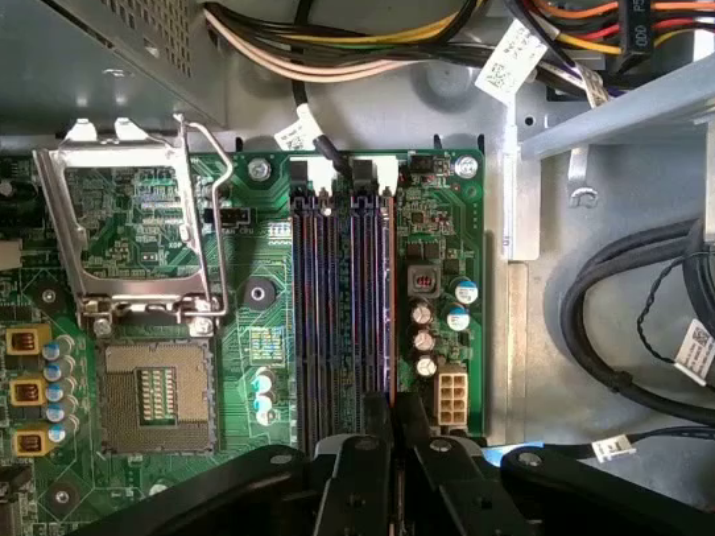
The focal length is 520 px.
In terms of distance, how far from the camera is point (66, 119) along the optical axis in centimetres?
16.2

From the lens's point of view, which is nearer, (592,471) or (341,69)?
(592,471)

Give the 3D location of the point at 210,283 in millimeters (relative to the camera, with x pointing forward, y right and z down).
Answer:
(181, -51, 5)

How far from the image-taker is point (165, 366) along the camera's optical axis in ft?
0.611

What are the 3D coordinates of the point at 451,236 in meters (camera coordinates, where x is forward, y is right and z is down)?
(0.186, 0.034, -0.011)

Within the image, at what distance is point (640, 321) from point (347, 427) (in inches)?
4.68

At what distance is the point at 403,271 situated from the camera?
0.182 meters

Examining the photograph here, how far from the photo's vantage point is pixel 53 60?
0.342ft

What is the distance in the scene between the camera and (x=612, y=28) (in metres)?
0.157

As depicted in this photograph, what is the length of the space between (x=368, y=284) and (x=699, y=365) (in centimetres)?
13.3

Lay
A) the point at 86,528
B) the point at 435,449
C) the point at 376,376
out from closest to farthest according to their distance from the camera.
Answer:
the point at 86,528 → the point at 435,449 → the point at 376,376

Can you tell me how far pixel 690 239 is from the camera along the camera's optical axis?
178 mm

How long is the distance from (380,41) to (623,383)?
0.152 meters

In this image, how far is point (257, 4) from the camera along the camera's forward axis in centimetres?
18.6

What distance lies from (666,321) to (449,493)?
0.154 meters

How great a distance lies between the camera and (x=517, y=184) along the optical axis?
188mm

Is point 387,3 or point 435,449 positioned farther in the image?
point 387,3

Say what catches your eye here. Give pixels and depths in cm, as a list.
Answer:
- motherboard (12, 470): 18.8 cm
